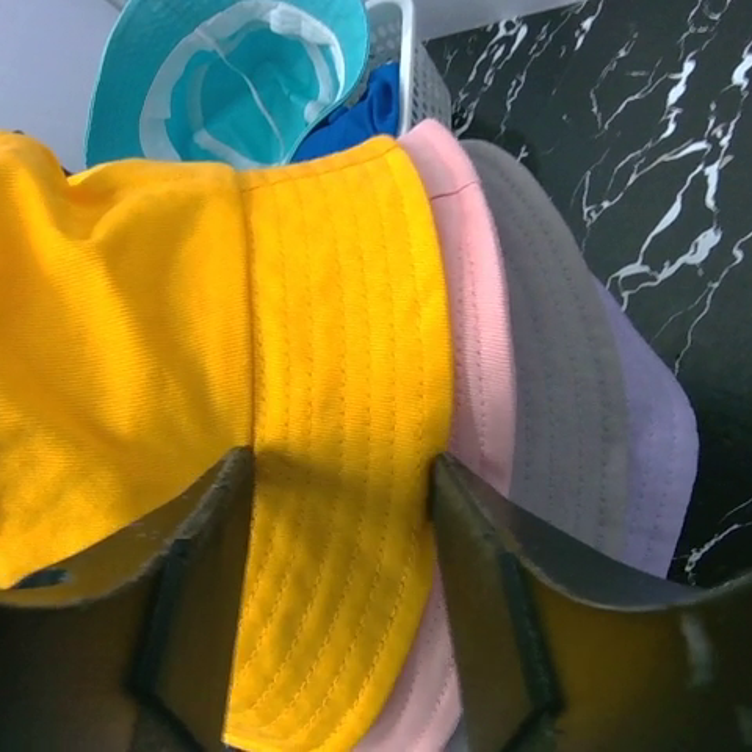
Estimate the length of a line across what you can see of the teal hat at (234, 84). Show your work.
Real span ≈ 19.4 cm
Edges: (96, 84), (354, 84)
Apparent span = 354 - 96 = 258 px
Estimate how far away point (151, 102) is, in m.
0.50
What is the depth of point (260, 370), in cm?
14.0
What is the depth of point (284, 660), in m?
0.14
